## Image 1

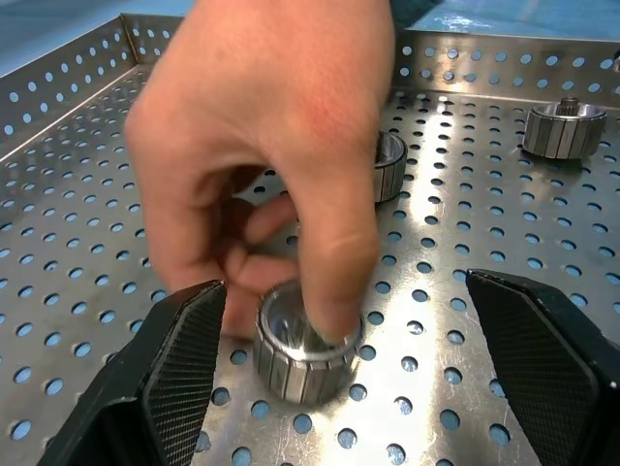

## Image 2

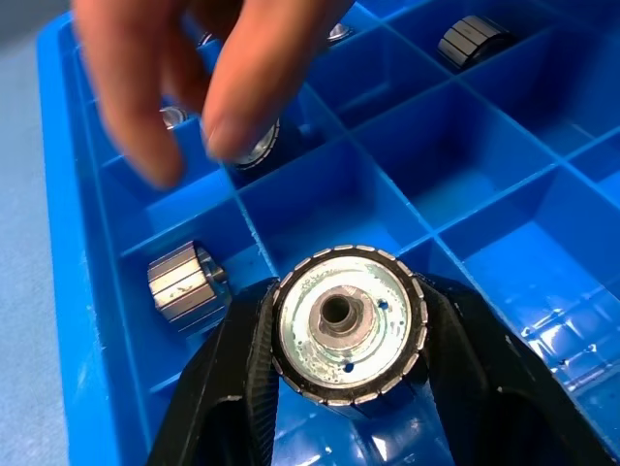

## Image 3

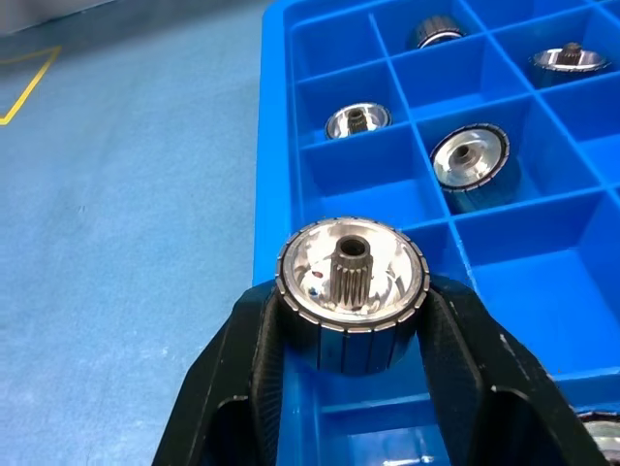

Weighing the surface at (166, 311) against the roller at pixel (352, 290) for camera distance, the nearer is the roller at pixel (352, 290).
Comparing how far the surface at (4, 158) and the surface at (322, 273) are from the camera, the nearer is the surface at (322, 273).
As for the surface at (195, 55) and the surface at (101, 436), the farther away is the surface at (195, 55).
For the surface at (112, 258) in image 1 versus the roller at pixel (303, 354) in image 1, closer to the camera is the roller at pixel (303, 354) in image 1.
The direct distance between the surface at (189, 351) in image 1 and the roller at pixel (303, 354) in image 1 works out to 5.3 cm.
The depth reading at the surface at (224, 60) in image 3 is 31.4 cm.
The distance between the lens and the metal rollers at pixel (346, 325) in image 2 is 8.7 cm.
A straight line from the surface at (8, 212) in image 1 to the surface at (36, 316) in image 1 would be 8.5 cm long.
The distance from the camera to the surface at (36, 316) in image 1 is 16.5 cm.
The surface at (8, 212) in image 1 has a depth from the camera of 21.3 cm.
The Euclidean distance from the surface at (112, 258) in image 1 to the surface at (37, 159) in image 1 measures 11.9 cm.
